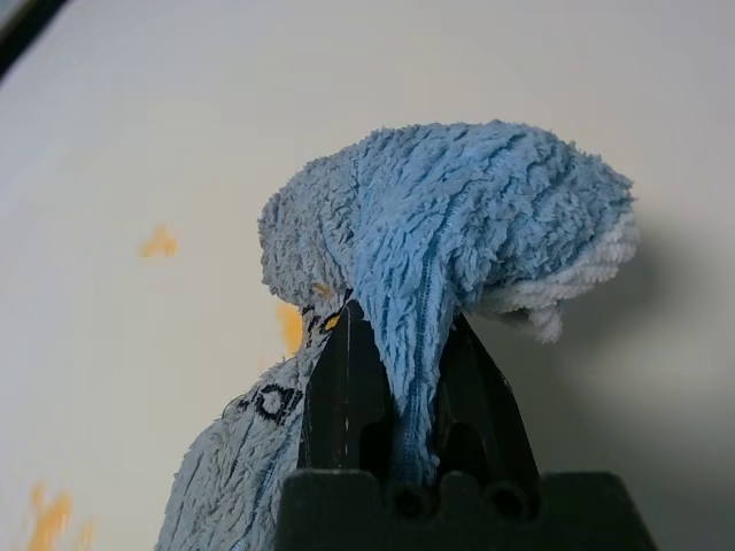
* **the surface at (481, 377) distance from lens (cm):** 8.7
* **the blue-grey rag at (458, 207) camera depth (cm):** 9.7
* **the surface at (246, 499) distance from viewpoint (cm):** 9.4
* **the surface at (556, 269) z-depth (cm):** 10.7
